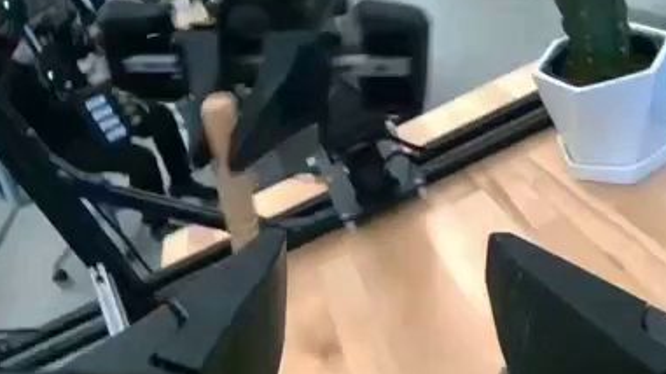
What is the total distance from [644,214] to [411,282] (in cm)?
25.5

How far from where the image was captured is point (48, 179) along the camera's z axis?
2.188 feet

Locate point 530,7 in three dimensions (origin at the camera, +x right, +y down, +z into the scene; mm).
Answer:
(1136, -1030, 3193)

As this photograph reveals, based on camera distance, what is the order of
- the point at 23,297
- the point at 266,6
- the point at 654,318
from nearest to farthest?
1. the point at 654,318
2. the point at 266,6
3. the point at 23,297

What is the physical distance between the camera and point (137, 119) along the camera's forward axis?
205.6 cm

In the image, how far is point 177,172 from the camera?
88.88 inches

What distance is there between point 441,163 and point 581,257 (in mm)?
250

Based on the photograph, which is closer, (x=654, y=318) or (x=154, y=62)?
(x=654, y=318)

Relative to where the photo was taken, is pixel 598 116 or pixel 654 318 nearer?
pixel 654 318

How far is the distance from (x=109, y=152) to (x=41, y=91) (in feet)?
1.013

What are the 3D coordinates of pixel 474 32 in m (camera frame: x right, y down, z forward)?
(0.813, -0.888, 3.203)

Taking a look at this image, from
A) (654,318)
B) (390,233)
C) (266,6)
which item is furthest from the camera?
(390,233)

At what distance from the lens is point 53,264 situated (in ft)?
9.519

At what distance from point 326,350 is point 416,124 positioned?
0.427 meters

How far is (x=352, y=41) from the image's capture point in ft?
0.993

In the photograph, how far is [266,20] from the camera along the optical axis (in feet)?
1.004

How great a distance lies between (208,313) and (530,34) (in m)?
3.152

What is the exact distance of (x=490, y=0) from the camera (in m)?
3.501

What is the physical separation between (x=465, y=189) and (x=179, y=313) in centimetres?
69.2

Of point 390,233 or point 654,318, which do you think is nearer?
point 654,318

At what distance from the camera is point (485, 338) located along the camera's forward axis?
1.789ft

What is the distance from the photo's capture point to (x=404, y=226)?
2.383ft

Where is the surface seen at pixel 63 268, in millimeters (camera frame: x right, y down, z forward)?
(-1324, 398, 2817)
